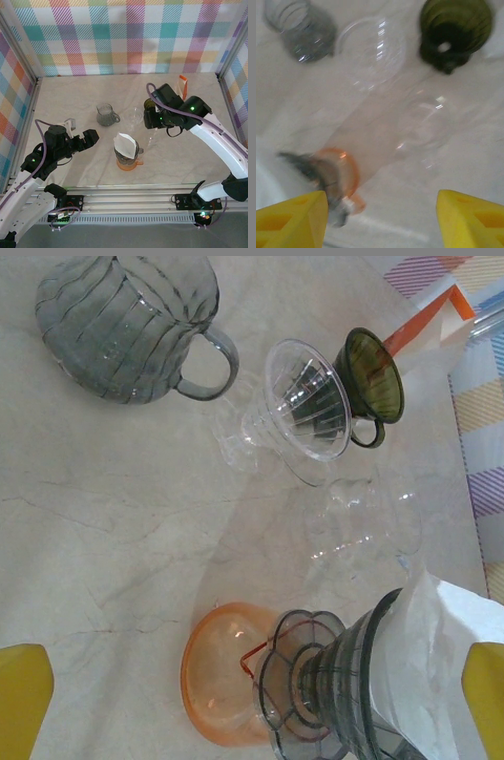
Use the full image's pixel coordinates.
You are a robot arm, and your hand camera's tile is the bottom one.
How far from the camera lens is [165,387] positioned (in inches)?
12.37

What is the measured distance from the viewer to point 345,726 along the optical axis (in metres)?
0.197

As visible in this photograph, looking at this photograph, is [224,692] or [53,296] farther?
[224,692]

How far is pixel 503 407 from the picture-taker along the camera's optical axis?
788 mm

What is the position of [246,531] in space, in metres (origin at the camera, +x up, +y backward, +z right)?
(-0.021, -0.372, -0.005)

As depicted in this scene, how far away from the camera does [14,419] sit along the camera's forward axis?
26.1 cm

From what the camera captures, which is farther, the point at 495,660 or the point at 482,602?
the point at 482,602

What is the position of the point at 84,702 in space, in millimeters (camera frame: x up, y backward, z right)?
(-120, -252, -103)

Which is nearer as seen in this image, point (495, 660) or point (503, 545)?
point (495, 660)

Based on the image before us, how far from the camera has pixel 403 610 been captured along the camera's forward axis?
177 millimetres

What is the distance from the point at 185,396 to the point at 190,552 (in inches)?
5.38

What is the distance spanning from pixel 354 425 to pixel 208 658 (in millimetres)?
282

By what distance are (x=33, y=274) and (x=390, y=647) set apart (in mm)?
331

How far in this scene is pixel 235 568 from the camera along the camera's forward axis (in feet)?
1.162

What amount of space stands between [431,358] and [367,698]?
48.6cm

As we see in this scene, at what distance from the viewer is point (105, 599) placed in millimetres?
275

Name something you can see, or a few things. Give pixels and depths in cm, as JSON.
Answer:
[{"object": "dripper", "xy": [343, 681], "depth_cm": 19.9}]

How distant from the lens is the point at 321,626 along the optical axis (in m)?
0.274
